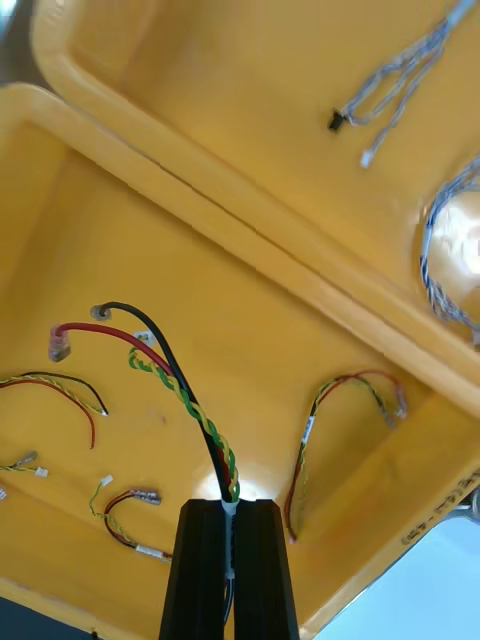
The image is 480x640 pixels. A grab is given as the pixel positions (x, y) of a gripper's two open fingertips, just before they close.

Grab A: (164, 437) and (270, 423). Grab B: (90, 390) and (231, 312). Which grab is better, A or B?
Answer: A

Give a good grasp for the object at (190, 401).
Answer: [[91, 437], [264, 404]]

